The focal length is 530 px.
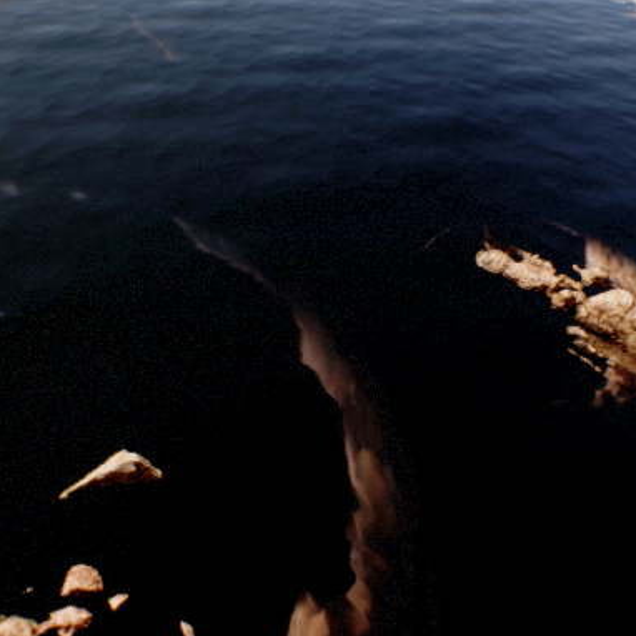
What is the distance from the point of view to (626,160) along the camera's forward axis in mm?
51148

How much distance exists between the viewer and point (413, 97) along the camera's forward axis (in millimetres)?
57064

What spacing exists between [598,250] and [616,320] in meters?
9.48

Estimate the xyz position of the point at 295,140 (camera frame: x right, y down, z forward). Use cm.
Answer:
(-209, -1646, 4835)

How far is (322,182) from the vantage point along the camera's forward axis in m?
43.9

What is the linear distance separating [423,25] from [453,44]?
7060 millimetres

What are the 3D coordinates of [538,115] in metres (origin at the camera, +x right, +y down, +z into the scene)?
(23.79, -21.95, 56.51)

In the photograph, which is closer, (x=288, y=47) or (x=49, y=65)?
(x=49, y=65)

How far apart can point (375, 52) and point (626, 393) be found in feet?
170

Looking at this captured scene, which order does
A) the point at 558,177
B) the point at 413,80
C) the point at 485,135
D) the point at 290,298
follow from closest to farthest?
the point at 290,298 < the point at 558,177 < the point at 485,135 < the point at 413,80

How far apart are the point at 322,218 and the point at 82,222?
17410 mm

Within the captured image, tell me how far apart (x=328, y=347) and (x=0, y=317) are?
19312 millimetres

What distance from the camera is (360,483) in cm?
2613

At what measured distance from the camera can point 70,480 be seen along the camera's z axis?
985 inches

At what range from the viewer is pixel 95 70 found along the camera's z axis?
54931 mm

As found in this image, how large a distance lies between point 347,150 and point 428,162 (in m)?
7.47

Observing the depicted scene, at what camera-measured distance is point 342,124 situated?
5142cm

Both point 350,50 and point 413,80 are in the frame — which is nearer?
point 413,80

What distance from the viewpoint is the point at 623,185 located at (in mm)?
47808

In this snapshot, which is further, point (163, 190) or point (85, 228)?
point (163, 190)

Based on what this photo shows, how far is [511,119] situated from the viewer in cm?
5541

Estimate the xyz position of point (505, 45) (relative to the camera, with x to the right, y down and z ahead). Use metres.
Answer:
(25.60, -37.37, 71.10)

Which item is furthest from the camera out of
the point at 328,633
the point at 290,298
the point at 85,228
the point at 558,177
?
the point at 558,177
